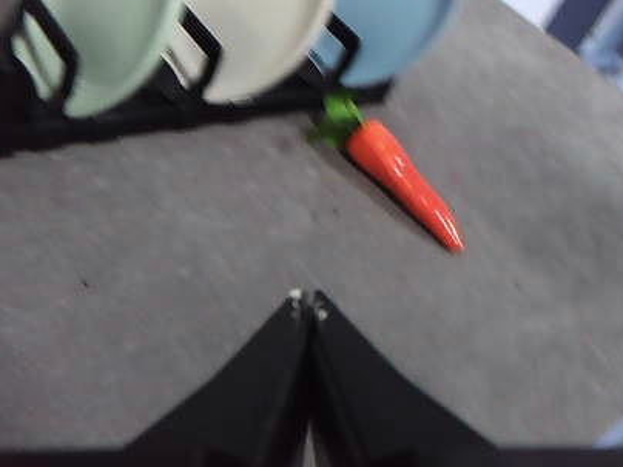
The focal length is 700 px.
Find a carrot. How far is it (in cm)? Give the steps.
Pixel: (373, 148)
Opposite edges: (356, 130), (463, 237)
Apparent size = sqrt((463 - 356)^2 + (237 - 130)^2) = 151 px
Real size: about 13.2 cm
Depth = focal length * real size / apparent size = 700 * 13.2 / 151 = 61.2 cm
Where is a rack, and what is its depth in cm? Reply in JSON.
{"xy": [16, 119], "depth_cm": 49.5}
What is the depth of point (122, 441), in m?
0.376
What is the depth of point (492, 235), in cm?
63.2
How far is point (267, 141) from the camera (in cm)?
62.3
